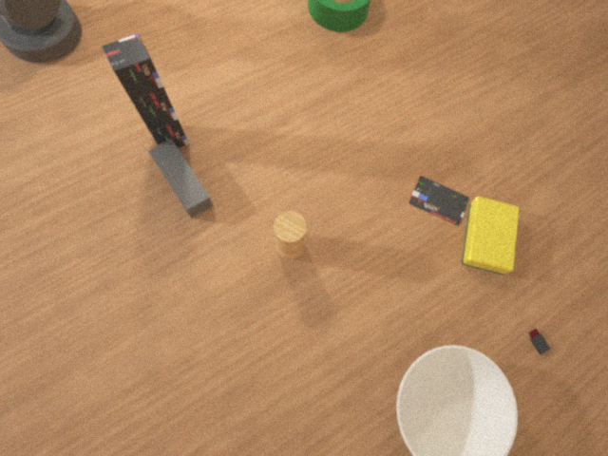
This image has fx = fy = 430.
- How far is the card @ (439,200) from me, looking through this camera?
a: 25.9 inches
b: 12.1 inches
- a
- What's the straight distance from the box @ (145,89) over to the card @ (439,200)?
a: 28.6 inches
b: 6.2 inches
c: 17.2 inches
d: 10.3 inches
- c
- What distance separates point (163,166) from the cylinder @ (290,234)?
a: 5.9 inches
b: 8.6 inches
- b
- what depth is point (426,199) at
a: 12.3 inches
b: 54.5 inches
c: 25.9 inches
d: 5.9 inches
- c
